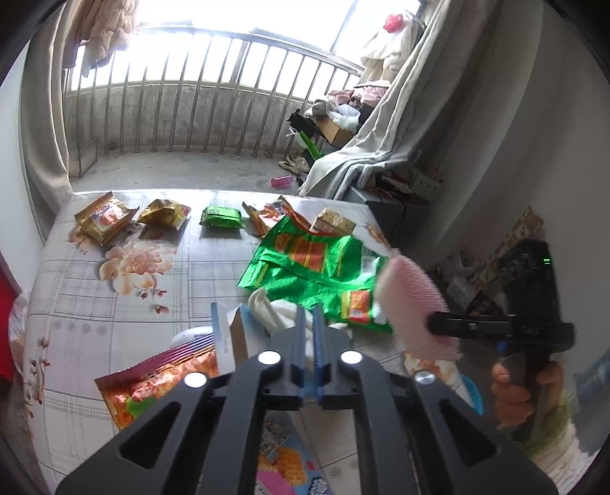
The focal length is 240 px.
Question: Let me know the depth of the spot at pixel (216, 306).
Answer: 15.2 cm

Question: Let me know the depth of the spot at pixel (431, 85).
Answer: 72.3 cm

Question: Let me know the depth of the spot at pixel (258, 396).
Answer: 6.1 cm

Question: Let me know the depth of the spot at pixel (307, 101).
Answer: 166.6 cm

